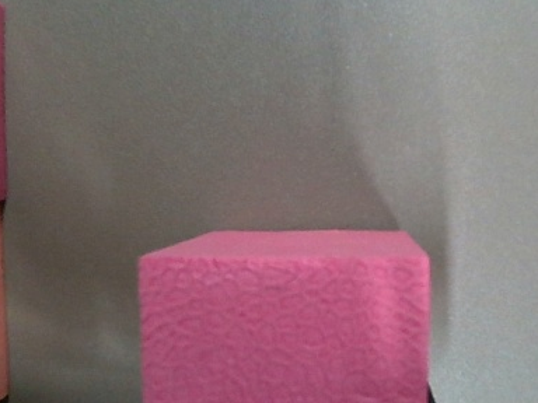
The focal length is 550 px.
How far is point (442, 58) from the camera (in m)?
0.168
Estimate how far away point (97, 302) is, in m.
0.170
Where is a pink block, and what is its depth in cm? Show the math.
Pixel: (285, 337)
Endpoints: (143, 384), (426, 384)
Span in the image = 426 - 143 = 283 px
Actual span: about 5.4 cm
Depth = focal length * actual span / span in the image = 550 * 5.4 / 283 = 10.5 cm
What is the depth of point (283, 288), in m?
0.102
